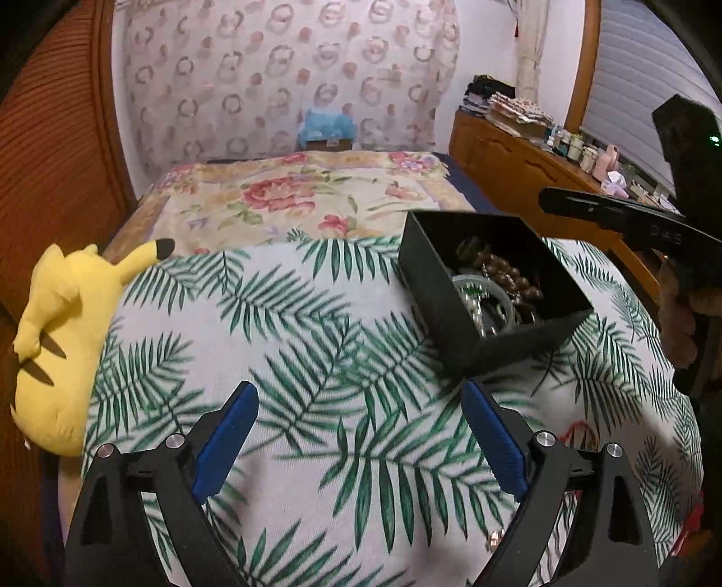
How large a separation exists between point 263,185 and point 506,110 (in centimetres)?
147.1

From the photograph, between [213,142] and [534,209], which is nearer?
[534,209]

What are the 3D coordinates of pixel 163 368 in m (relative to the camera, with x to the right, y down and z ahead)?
(-0.149, 0.046, 0.167)

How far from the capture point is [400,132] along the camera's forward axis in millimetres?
1720

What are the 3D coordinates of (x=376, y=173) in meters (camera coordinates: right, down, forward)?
(0.063, -0.565, 1.076)

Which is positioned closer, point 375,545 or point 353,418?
point 375,545

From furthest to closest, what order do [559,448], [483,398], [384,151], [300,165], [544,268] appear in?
[384,151], [300,165], [544,268], [483,398], [559,448]

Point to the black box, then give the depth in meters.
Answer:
(433,289), 0.192 meters

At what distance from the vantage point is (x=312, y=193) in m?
0.92

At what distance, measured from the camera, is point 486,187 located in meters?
1.61

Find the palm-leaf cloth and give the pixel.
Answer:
[293,316]

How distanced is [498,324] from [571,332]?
0.226 feet

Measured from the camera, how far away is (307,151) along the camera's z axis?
3.813ft

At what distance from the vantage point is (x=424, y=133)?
1.75 metres

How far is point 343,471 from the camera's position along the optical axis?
14.1 centimetres

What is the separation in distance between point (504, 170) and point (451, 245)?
161.9 cm

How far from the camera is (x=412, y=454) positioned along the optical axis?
0.15m

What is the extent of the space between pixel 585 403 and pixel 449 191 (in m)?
1.05

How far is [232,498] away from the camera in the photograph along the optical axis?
4.77 inches
